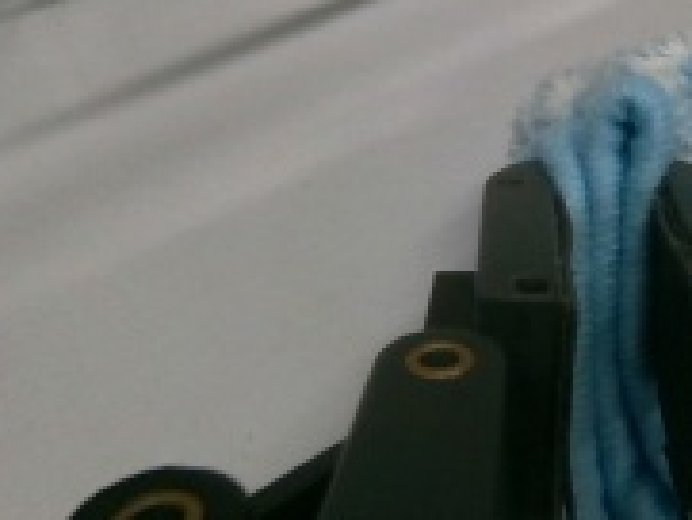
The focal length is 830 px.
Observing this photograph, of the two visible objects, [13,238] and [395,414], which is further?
[13,238]

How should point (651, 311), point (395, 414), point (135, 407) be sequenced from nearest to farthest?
point (395, 414), point (651, 311), point (135, 407)

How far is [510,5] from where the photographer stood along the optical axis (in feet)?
0.466

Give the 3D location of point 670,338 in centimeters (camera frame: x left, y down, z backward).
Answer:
(-3.3, 0.8, -8.2)

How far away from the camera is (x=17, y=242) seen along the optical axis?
0.399 feet

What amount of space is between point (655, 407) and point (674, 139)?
33 millimetres

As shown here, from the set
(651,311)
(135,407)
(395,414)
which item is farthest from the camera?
(135,407)

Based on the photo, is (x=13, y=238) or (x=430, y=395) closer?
(x=430, y=395)

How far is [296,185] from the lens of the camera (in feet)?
0.418

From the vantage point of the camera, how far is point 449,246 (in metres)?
0.126

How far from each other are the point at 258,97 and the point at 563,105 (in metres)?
0.051

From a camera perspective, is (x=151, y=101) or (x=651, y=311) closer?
(x=651, y=311)

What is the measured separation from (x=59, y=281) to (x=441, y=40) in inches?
2.70

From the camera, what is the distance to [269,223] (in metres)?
0.125

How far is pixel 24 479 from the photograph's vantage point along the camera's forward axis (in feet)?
0.368

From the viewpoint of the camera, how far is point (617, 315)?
91 millimetres

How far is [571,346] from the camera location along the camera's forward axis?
0.253 ft

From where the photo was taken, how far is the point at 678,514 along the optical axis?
0.084 metres

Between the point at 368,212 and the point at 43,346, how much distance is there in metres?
0.046

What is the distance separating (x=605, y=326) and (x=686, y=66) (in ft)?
0.128

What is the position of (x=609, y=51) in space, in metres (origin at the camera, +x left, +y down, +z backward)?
(-0.047, -0.037, -0.140)

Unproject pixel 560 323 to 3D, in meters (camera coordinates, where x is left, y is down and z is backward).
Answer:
(-0.020, 0.006, -0.075)
